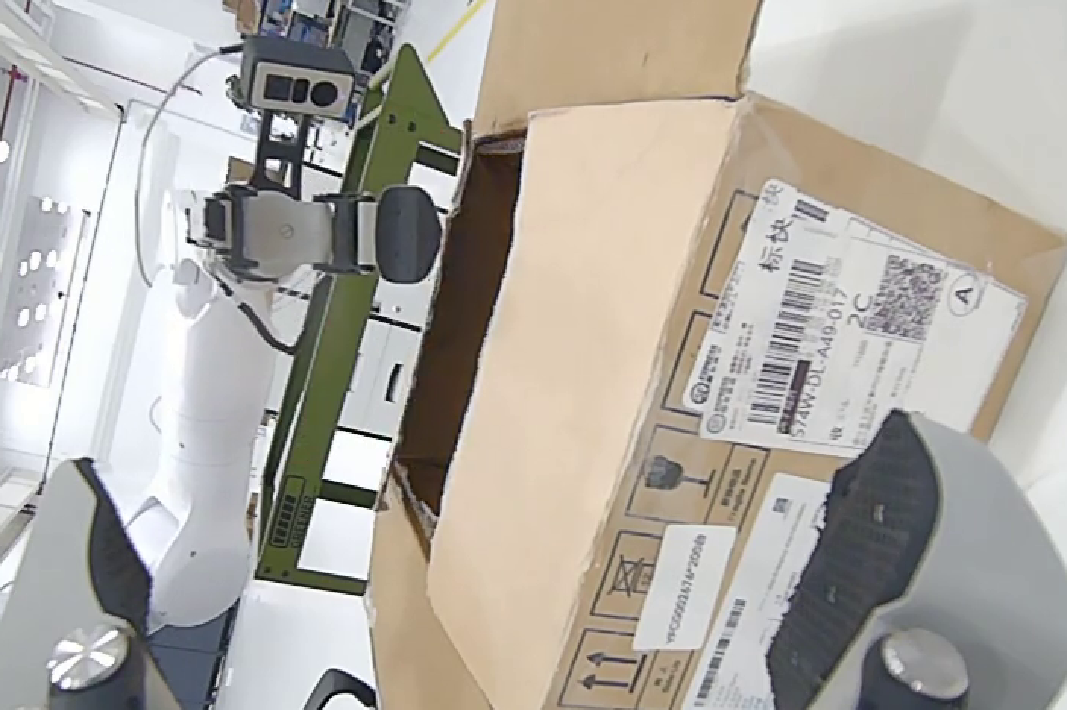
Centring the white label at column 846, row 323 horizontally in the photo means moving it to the left.
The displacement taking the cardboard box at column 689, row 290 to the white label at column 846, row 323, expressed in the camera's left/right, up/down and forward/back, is 2 inches right, 0 inches down and 1 inch forward.
